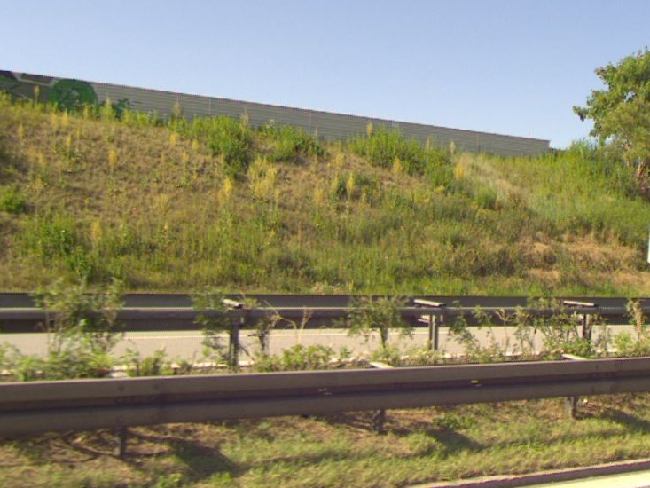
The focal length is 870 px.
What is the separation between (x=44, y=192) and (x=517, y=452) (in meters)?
20.2

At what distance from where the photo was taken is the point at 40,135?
26.5m

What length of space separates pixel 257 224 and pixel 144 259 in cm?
402

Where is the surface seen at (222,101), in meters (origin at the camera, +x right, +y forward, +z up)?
(-3.67, 32.07, 4.93)

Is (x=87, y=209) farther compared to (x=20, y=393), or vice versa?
(x=87, y=209)

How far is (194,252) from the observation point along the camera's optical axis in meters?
24.1

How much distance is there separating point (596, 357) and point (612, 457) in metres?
0.89

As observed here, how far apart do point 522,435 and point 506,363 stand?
1.81ft

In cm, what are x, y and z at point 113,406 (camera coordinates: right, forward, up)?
(-132, 555, -98)

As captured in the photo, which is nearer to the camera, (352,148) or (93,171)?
(93,171)

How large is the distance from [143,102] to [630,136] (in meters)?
20.1

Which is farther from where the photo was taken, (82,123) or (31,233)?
(82,123)

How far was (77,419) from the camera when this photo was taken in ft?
17.8

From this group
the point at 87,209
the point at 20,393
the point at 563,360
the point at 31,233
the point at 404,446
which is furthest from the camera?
the point at 87,209

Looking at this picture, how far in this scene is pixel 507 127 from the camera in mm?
38163

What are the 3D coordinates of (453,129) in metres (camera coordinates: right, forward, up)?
(5.48, 36.84, 4.66)

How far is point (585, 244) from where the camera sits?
3132cm

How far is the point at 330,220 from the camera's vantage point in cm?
2752

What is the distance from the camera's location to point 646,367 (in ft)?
25.3

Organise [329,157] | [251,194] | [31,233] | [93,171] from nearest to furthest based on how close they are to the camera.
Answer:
[31,233] < [93,171] < [251,194] < [329,157]

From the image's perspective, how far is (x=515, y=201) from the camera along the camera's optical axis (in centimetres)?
3191

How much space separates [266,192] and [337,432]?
2061 cm

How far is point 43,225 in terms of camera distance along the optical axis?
22.8 m
